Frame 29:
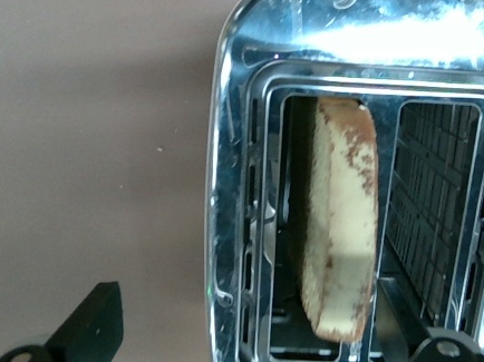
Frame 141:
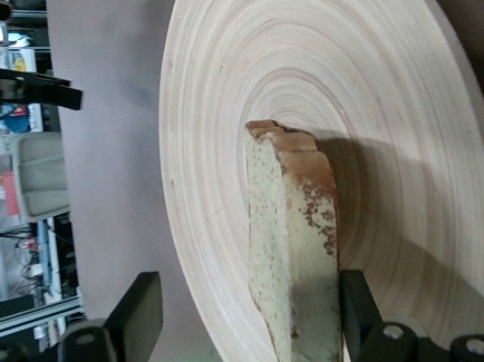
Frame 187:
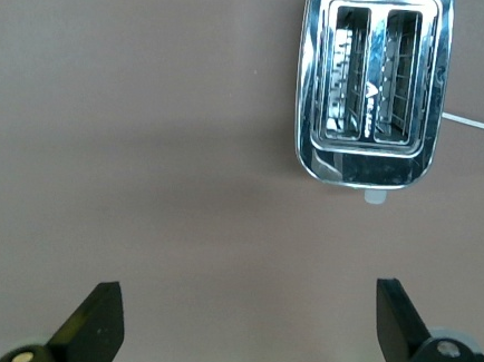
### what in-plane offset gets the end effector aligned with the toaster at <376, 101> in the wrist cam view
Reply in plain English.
11.8 cm right and 5.6 cm up should do it.

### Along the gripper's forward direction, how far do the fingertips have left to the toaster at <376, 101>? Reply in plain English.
Estimated 30.1 cm.

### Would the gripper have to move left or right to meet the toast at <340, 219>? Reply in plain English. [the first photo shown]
Should be right.

